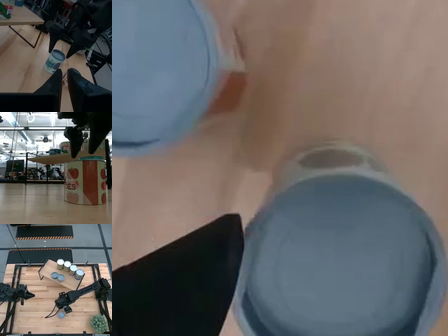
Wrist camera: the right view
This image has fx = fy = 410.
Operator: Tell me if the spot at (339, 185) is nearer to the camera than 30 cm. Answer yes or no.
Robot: yes
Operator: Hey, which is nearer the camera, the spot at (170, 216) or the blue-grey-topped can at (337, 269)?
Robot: the blue-grey-topped can at (337, 269)
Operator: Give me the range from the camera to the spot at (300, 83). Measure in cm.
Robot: 18.9 cm
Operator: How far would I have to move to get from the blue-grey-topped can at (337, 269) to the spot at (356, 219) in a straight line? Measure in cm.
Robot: 1.7 cm
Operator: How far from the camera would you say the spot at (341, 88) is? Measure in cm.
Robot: 18.8 cm
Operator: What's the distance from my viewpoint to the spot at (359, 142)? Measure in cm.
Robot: 19.2 cm
